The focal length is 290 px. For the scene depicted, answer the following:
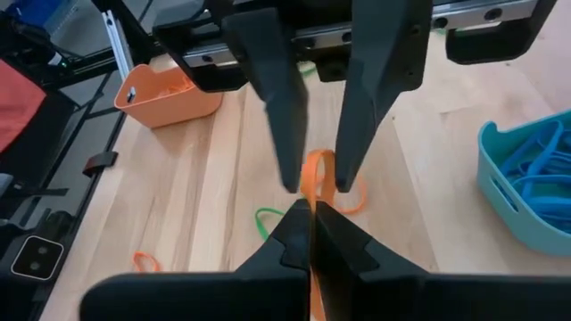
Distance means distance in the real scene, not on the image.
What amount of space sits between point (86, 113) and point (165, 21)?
99.67 inches

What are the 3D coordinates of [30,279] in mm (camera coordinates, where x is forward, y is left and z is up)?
(320, 285, -131)

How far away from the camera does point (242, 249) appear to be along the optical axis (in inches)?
11.48

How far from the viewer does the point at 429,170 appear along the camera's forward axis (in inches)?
10.87

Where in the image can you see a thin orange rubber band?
(318, 178)

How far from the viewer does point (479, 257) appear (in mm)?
224

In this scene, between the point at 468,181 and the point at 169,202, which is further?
the point at 169,202

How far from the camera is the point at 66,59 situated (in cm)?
64.1

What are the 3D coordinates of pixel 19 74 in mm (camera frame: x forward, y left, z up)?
(1879, 1749, 573)

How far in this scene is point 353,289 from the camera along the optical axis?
0.061m

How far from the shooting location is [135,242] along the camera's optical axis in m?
0.339

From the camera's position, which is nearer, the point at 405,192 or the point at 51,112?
the point at 405,192

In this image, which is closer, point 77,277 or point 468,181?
point 468,181

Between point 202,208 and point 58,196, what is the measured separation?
74.88 inches

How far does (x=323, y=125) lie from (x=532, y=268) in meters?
0.230

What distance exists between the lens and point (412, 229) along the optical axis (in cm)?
25.1

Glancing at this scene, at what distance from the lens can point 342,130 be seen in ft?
0.362

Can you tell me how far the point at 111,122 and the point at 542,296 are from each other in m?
2.365
